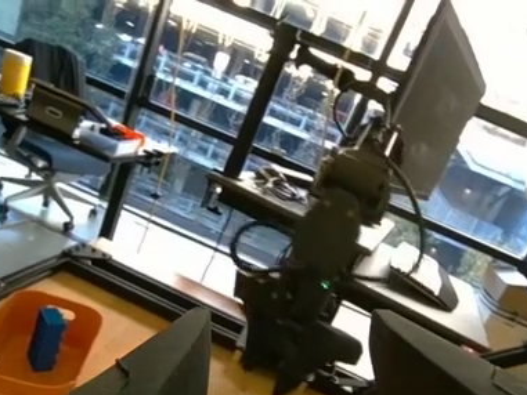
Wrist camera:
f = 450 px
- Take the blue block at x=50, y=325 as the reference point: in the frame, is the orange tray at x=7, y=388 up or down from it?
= down
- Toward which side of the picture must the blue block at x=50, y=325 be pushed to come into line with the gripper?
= right
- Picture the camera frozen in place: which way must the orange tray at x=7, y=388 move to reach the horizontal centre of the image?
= right
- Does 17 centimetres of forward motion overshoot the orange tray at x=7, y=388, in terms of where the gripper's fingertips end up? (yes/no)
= no
